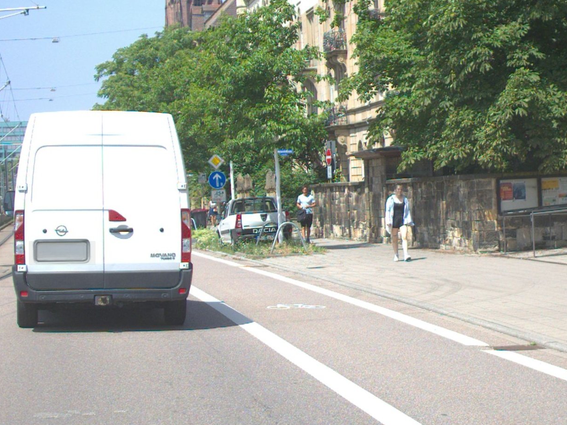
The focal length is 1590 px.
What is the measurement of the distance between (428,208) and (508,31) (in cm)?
829

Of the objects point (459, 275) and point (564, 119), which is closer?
point (459, 275)

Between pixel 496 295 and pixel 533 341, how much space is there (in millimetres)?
5139

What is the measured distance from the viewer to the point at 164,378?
521 inches

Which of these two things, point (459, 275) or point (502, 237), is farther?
point (502, 237)

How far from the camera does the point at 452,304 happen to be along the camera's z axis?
2037cm

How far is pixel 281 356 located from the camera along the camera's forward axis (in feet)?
48.2

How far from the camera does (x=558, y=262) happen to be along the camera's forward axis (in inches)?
1090

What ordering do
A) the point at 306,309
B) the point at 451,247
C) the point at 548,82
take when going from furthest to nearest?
the point at 451,247 → the point at 548,82 → the point at 306,309

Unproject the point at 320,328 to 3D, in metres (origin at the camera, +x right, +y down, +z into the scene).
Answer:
(0.41, 1.27, 17.47)

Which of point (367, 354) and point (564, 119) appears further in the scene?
point (564, 119)

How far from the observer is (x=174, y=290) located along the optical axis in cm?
1751

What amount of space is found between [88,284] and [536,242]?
18581 millimetres

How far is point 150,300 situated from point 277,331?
1884 mm

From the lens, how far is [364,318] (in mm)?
18793

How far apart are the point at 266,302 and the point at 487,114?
525 inches

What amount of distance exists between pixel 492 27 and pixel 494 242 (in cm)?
463

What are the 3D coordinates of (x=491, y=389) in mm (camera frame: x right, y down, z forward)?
(1612, 1359, 12257)

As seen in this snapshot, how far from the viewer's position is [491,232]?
34.3 m

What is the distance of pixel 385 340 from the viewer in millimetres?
16126

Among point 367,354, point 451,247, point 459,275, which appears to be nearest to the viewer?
point 367,354

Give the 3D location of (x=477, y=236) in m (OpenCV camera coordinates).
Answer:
(4.38, 0.54, 35.68)

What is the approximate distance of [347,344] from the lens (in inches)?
624
